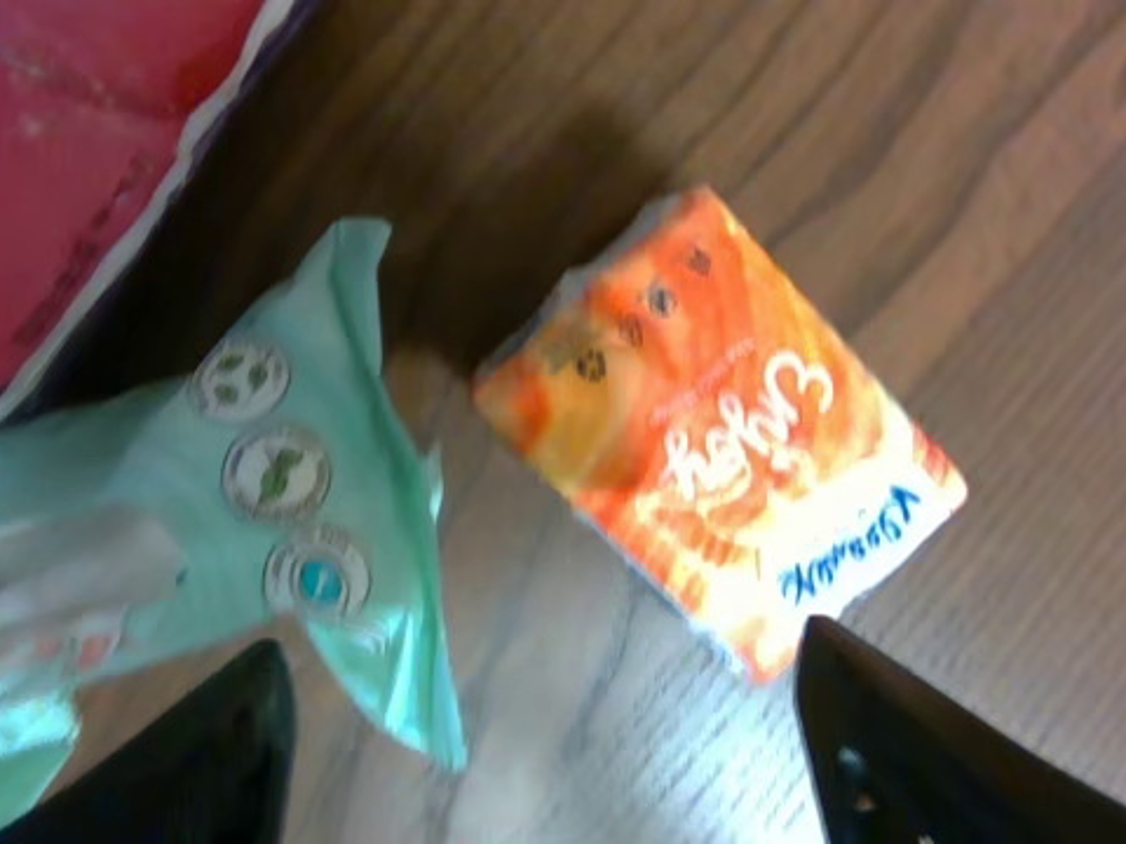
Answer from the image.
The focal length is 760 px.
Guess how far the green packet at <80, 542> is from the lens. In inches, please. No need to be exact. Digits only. 4
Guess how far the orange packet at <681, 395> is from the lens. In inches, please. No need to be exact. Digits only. 5
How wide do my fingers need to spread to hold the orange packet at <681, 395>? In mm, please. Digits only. 49
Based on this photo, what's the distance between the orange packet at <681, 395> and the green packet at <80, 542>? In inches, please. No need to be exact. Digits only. 4
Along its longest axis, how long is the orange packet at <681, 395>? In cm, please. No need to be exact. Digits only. 8
